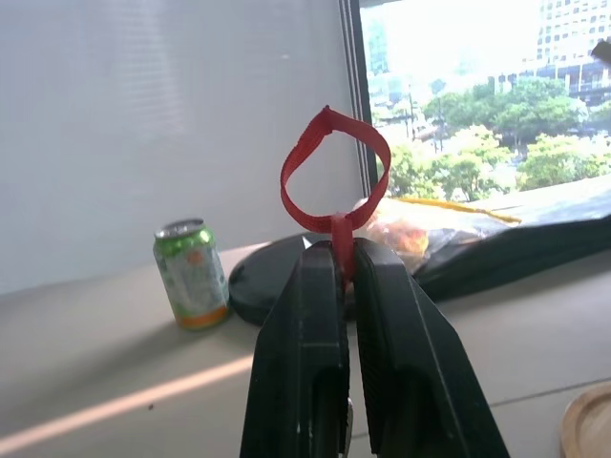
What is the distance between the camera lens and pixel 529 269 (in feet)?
1.26

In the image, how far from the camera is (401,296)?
0.07 metres

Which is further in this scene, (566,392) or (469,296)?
(469,296)

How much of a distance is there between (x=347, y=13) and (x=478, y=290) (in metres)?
0.68

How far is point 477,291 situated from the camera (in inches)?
14.67

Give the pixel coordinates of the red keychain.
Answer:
(334, 172)

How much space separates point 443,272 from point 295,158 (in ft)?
0.91

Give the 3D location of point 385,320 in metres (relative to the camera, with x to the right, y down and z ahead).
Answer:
(0.014, 0.016, 0.065)

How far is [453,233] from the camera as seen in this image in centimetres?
39.0

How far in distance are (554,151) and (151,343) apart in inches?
58.04

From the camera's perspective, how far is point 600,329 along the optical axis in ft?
0.97

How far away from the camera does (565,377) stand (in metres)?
0.26

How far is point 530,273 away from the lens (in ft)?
1.27

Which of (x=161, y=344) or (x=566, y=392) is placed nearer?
(x=566, y=392)

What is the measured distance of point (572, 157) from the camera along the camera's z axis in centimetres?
134.8

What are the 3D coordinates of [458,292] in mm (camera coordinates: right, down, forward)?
(148, 60, 364)

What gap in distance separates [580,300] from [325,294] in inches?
14.50

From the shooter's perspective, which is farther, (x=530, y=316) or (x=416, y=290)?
(x=530, y=316)
